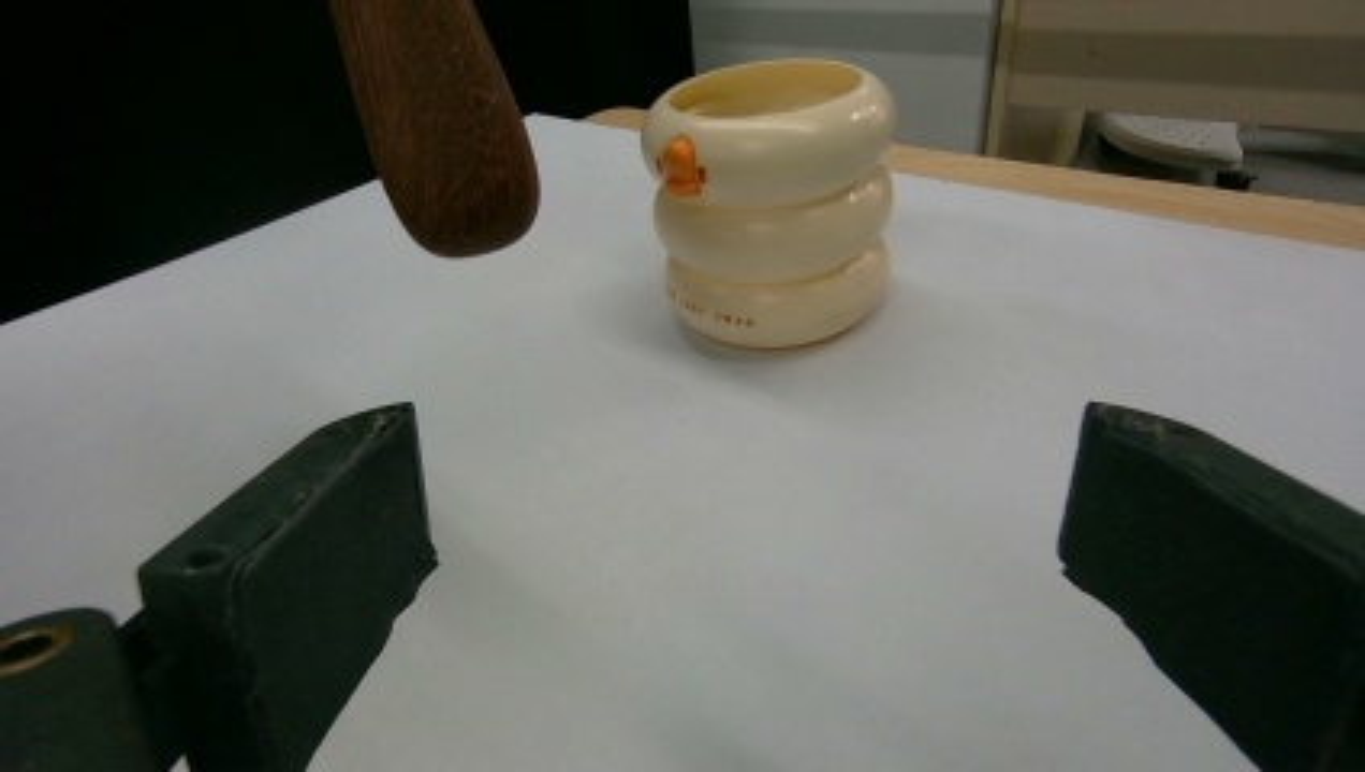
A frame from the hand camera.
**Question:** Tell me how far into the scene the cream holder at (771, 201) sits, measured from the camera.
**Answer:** Approx. 0.259 metres.

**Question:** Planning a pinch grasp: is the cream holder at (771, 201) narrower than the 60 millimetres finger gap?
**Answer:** No.

